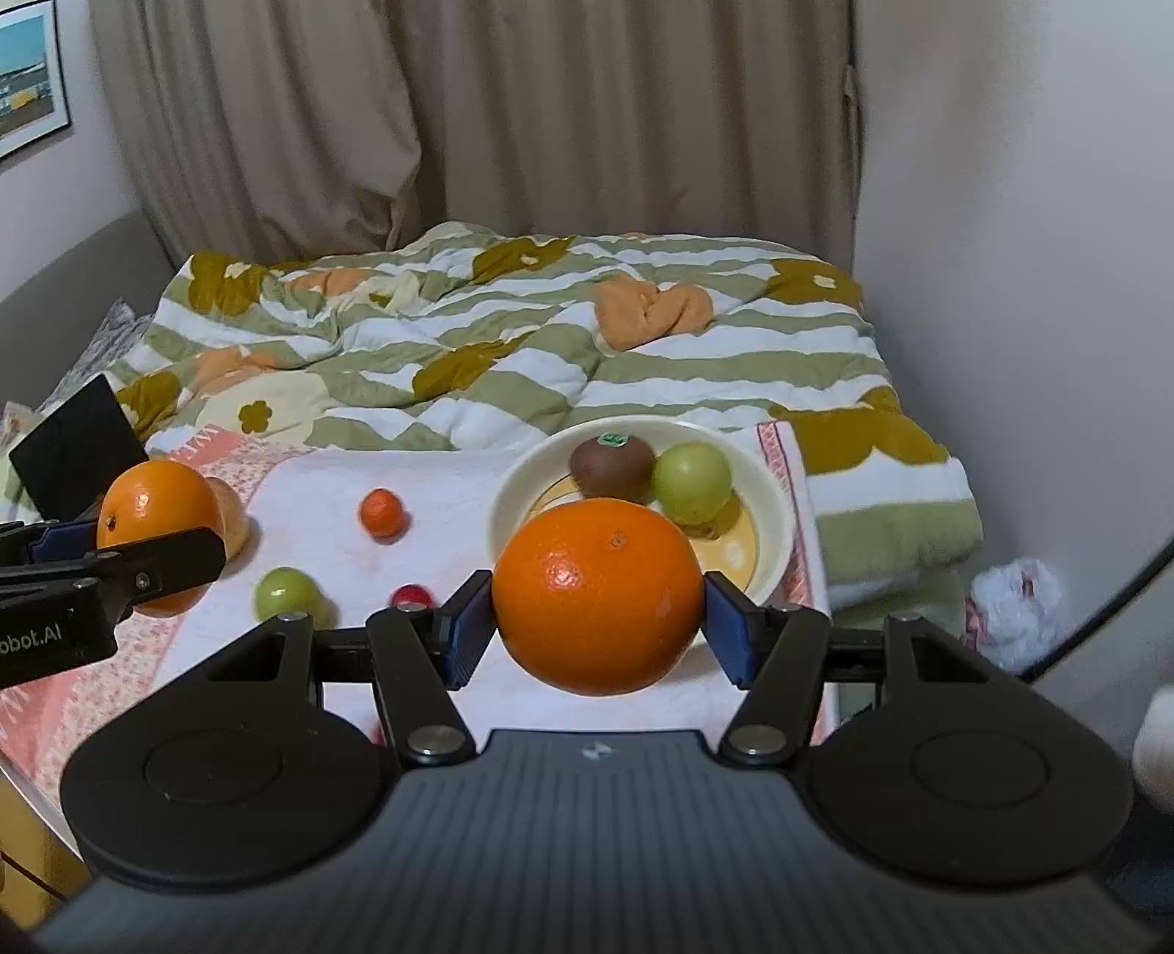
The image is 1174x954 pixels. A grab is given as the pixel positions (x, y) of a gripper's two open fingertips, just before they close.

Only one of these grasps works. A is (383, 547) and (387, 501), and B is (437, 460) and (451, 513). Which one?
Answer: A

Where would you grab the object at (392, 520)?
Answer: [[354, 535], [417, 513]]

